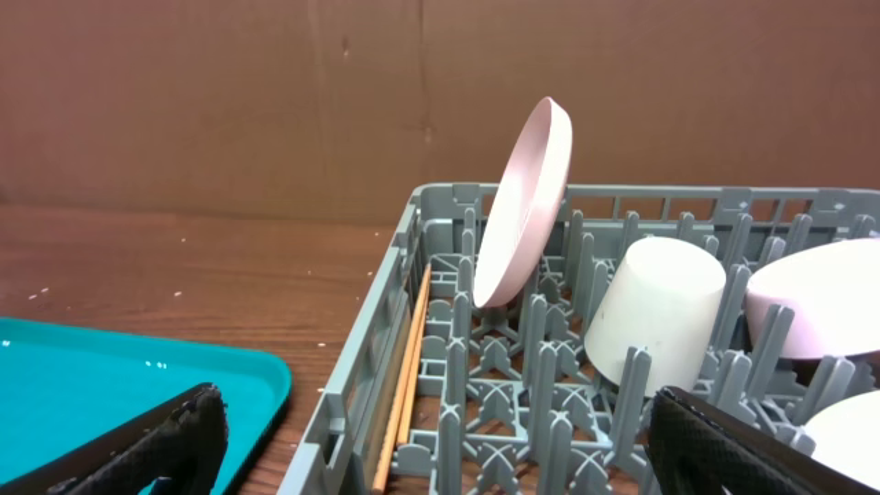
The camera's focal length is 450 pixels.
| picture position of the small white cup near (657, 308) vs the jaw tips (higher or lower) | higher |
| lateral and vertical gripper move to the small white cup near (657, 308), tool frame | 0.129 m to the right, 0.071 m down |
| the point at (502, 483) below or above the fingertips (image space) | below |
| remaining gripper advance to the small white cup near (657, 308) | 0.151 m |
